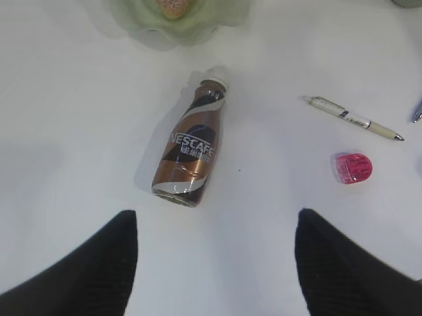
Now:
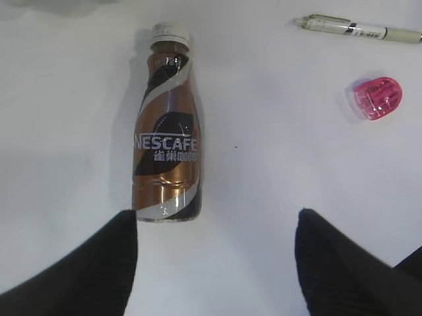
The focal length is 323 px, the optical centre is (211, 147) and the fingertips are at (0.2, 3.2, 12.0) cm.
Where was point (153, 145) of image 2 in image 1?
[183, 142]
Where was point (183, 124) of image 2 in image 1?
[208, 135]
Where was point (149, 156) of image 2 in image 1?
[178, 148]
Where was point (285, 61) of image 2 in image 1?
[291, 123]
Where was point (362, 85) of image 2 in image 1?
[343, 156]
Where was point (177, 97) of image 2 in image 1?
[209, 117]
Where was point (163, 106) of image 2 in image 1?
[198, 120]
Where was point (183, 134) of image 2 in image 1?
[206, 142]
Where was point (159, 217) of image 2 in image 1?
[171, 192]
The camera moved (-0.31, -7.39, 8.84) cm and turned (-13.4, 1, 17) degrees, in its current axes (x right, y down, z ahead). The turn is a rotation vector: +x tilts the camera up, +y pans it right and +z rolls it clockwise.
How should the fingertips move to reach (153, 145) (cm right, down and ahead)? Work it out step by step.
In image 1: (183, 142)
Lens distortion: small
Without the rotation = (183, 142) rotated by (13.4, -1, -17) degrees = (165, 76)
Disparity in y = 76 - 145 = -69 px
Pixels from centre = 76 - 147 = -71 px
Depth = (focal length * move down - pixels from centre * move ahead) / disparity = (323 * (-7.39) - (-71) * 8.84) / (-69) = (-2386.97 - (-627.64)) / (-69) = -1759.33 / (-69) = 25.5 cm
Right of the camera = (x - centre x) * depth / focal length = (153 - 211) * 25.5 / 323 = -4.6 cm
Down from the camera = (y - centre y) * depth / focal length = (145 - 147) * 25.5 / 323 = -0.2 cm
From the fingertips = (right, down, depth) - fingertips = (-4.6, -0.2, 25.5) - (0.2, 3.2, 12.0) = (-4.8, -3.4, 13.5) cm
If I closed now, would that point be between the fingertips? no
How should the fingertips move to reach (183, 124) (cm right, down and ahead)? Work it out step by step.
In image 1: (208, 135)
Lens distortion: small
Without the rotation = (208, 135) rotated by (13.4, -1, -17) degrees = (187, 61)
Disparity in y = 61 - 124 = -63 px
Pixels from centre = 61 - 147 = -86 px
Depth = (focal length * move down - pixels from centre * move ahead) / disparity = (323 * (-7.39) - (-86) * 8.84) / (-63) = (-2386.97 - (-760.24)) / (-63) = -1626.73 / (-63) = 25.8 cm
Right of the camera = (x - centre x) * depth / focal length = (183 - 211) * 25.8 / 323 = -2.2 cm
Down from the camera = (y - centre y) * depth / focal length = (124 - 147) * 25.8 / 323 = -1.8 cm
From the fingertips = (right, down, depth) - fingertips = (-2.2, -1.8, 25.8) - (0.2, 3.2, 12.0) = (-2.4, -5.0, 13.8) cm
If I closed now, would that point be between the fingertips? no
